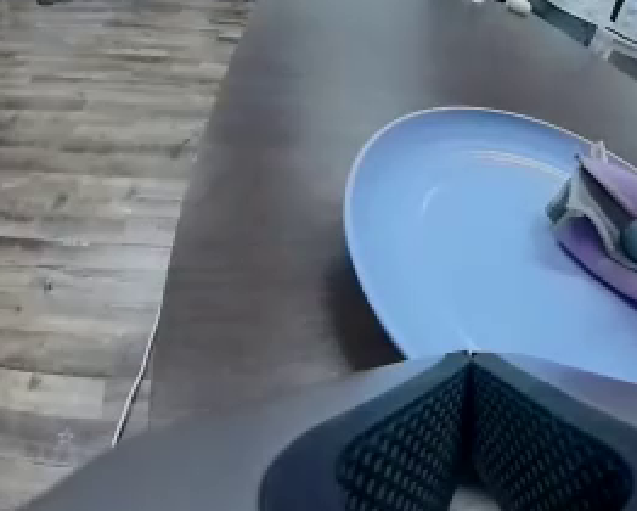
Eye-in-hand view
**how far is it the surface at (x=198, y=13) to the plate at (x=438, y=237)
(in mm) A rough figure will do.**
about 3148 mm

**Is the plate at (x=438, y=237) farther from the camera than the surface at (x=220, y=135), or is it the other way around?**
the surface at (x=220, y=135)

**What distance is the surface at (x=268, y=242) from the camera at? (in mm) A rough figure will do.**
about 188 mm

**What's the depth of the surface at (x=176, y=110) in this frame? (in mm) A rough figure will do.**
about 1666 mm

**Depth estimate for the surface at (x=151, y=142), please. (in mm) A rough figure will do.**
about 1504 mm

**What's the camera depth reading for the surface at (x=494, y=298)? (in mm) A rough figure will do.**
about 167 mm

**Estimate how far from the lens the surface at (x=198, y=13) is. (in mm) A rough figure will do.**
about 2565 mm

